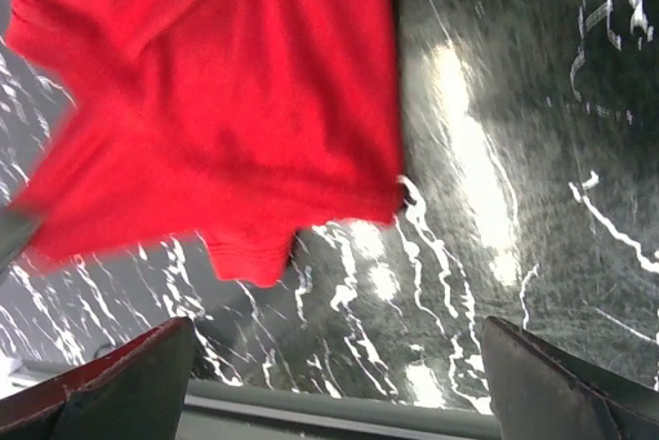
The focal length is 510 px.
Moving straight along its axis, the tool tip reaches the level of the red cloth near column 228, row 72 after 14.1cm.
The sideways correction needed to align the end effector with the red cloth is 5.1cm to the left.
